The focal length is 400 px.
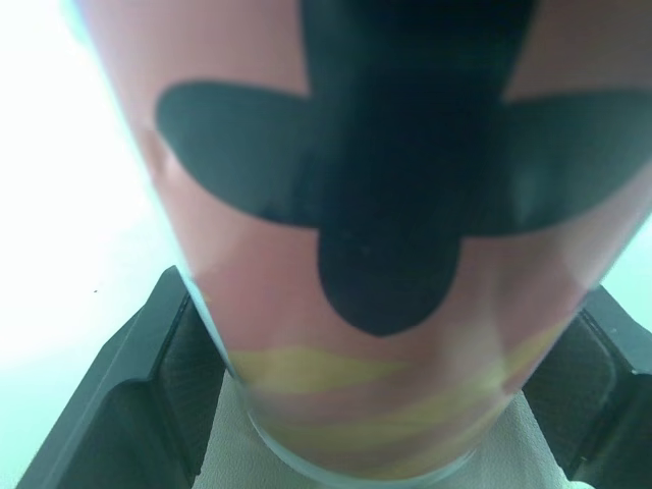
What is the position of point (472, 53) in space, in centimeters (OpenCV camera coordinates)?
(1.2, -1.7, 3.4)

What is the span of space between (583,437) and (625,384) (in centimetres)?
1.3

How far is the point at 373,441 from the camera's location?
0.060 metres

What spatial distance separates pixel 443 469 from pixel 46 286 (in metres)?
0.113

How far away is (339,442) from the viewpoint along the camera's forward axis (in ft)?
0.202

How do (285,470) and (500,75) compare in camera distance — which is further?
(285,470)

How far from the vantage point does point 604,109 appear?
39 mm

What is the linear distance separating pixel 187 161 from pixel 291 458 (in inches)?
2.23

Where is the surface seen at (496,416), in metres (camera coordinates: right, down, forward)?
(0.030, 0.031, 0.071)

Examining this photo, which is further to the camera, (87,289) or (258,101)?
(87,289)

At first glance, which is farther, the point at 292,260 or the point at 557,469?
the point at 557,469

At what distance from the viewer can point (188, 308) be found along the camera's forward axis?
6.4cm

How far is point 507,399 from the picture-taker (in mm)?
68

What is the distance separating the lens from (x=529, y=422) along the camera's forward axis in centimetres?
8.1

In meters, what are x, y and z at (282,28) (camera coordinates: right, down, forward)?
(-0.004, -0.019, 0.035)

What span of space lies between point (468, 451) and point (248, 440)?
0.042 meters

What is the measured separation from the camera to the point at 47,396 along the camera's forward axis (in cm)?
8.8

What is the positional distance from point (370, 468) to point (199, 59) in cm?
6.5

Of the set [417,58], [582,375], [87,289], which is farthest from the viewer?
[87,289]

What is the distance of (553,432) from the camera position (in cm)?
6.8

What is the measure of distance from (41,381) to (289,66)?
0.096 metres

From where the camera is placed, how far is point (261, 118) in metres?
0.040

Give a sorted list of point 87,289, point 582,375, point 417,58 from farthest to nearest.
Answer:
point 87,289, point 582,375, point 417,58
